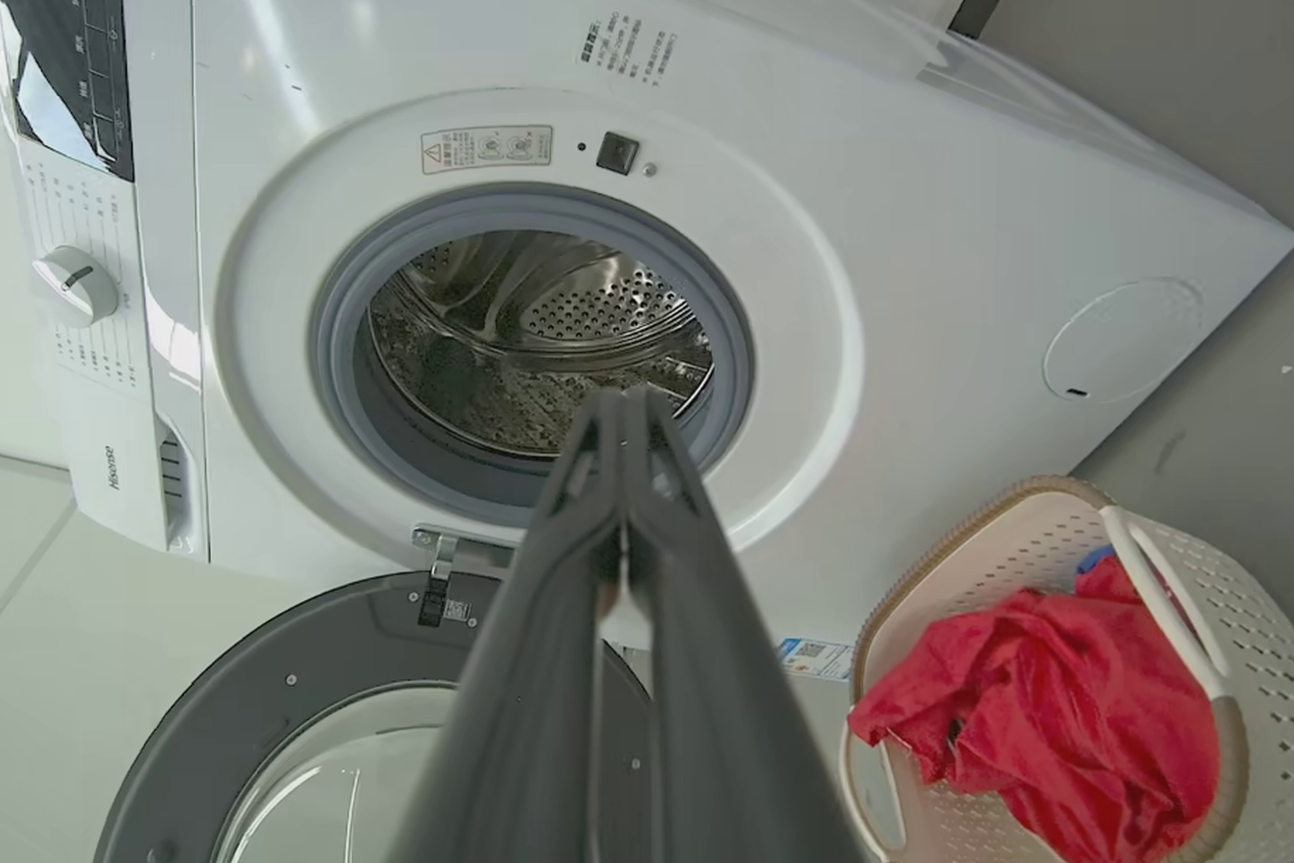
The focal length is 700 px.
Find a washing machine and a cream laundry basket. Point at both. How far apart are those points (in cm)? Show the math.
Washing machine: at (471, 157), depth ~ 43.4 cm
Cream laundry basket: at (1293, 786), depth ~ 32.6 cm
Difference across the image ~ 54.7 cm
Depth difference = 43.4 - 32.6 = 10.8 cm
Total distance = sqrt(difference across the image**2 + depth difference**2) = sqrt(54.7**2 + 10.8**2) = 55.8 cm
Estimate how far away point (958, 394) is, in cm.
52.8
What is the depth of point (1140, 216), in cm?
43.8
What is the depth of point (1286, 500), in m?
0.45
